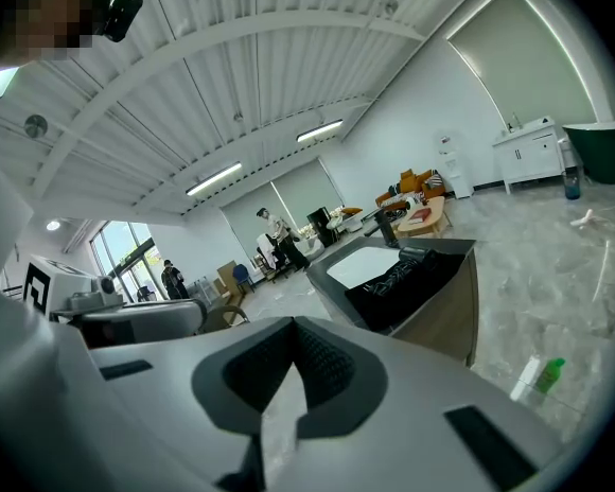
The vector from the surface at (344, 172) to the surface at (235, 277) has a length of 4.71m.
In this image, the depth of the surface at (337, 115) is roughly 3.32m.
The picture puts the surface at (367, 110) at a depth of 3.29m.
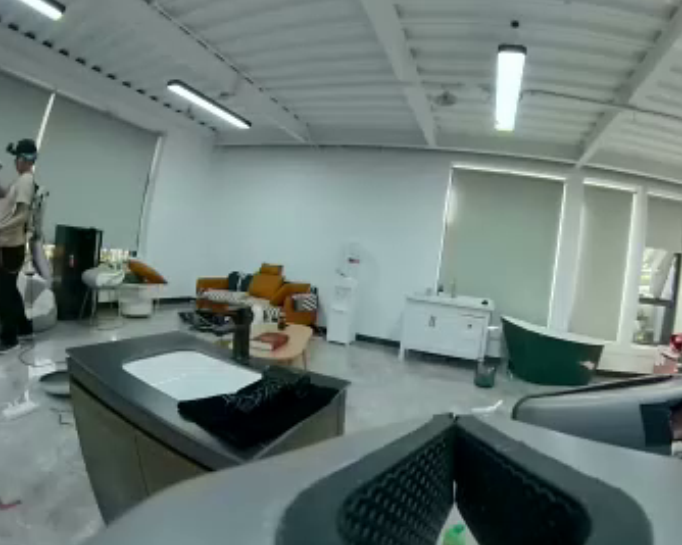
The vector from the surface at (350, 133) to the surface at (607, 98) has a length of 3.26m.
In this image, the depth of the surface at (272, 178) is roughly 5.01m.
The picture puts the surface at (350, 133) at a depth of 4.22m.
